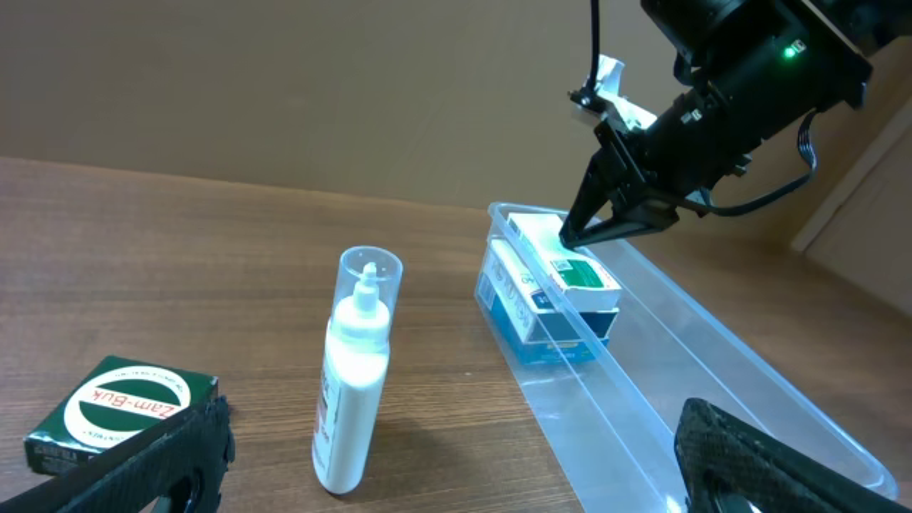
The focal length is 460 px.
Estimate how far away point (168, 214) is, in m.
0.464
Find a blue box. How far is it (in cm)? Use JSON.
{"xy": [530, 309], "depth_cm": 35.9}
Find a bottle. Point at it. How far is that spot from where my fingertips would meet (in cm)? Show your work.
Where the fingertips would meet: at (452, 421), depth ≈ 9.5 cm
Bottle: at (354, 378), depth ≈ 21.4 cm
Forward = object depth - fingertip depth = 21.4 - 9.5 = 11.9 cm
Right of the fingertips ≈ -4.7 cm
Down from the fingertips ≈ 2.2 cm
Straight-line distance = √(forward² + right² + down²) = √(11.9² + (-4.7)² + 2.2²) = 13.0 cm
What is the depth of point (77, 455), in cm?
22.3
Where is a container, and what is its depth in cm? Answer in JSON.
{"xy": [700, 385], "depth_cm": 35.6}
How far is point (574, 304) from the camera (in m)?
0.352
